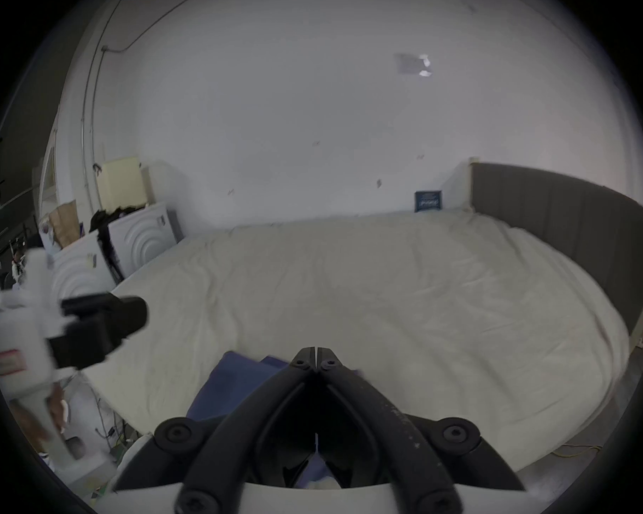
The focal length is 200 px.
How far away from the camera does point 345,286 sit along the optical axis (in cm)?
48.5

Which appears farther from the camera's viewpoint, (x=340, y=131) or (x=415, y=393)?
(x=340, y=131)

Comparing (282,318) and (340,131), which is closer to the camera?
(282,318)

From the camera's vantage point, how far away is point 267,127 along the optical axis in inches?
41.62

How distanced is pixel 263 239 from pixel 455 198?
46.37 inches

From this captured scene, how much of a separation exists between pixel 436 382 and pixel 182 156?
1847 mm

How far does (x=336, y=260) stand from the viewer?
619mm

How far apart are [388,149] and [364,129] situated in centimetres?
17.9

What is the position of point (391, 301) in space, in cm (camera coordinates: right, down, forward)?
(15.0, 9.5, 40.7)

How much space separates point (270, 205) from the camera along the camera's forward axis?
4.171ft

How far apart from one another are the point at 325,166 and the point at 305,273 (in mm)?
812

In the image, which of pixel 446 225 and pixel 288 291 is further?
pixel 446 225

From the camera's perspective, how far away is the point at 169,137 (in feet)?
3.688

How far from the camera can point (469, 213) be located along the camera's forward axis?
0.882m

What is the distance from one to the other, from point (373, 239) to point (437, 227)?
30.8 cm

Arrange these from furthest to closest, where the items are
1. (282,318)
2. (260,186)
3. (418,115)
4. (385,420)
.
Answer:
(260,186) → (418,115) → (282,318) → (385,420)

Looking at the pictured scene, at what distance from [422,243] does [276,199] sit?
3.096 feet

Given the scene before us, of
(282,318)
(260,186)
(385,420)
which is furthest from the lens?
(260,186)

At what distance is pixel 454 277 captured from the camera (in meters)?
0.432

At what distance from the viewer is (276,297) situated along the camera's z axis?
47.9 centimetres

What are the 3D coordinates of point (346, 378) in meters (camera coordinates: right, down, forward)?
(0.010, 0.051, 0.073)

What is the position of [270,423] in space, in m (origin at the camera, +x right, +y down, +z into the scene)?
(-0.016, 0.053, 0.048)

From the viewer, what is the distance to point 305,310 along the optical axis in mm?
424
